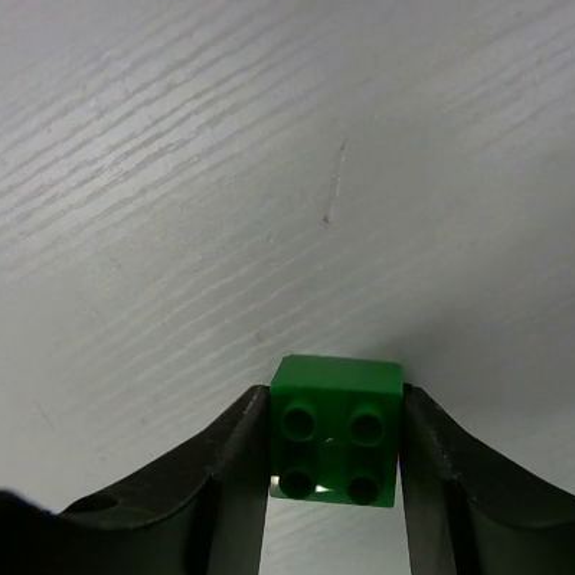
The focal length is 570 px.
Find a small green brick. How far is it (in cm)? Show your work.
Pixel: (335, 408)
Opposite edges: (328, 500), (339, 359)
Span in pixels = √((339 − 328)² + (500 − 359)²) = 141 px
Physical span ≈ 3.4 cm
Distance from the camera = focal length × physical span / span in pixels = 570 × 3.4 / 141 = 13.7 cm
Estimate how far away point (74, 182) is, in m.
0.144
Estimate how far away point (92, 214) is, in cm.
14.6
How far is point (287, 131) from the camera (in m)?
0.135
